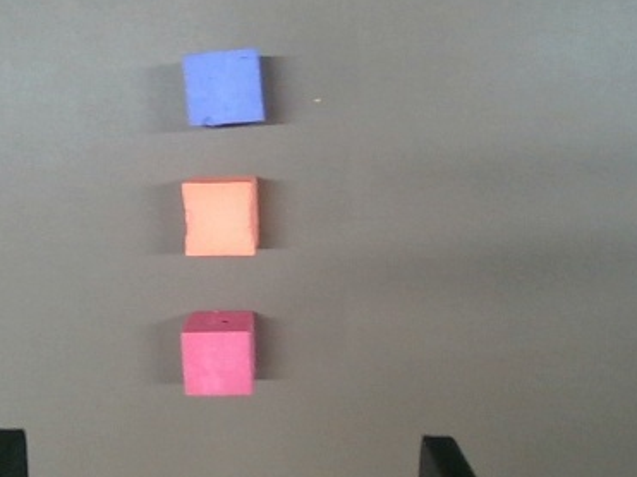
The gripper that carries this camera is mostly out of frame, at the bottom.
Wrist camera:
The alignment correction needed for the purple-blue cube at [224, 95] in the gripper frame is 0.025 meters left and 0.132 meters up.
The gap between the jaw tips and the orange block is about 0.411 meters.
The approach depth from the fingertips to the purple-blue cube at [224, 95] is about 0.397 meters.
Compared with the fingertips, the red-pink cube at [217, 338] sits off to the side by 0.034 meters left.
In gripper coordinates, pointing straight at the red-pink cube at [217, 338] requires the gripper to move down.
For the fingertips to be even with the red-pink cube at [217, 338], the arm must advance 0.414 meters.
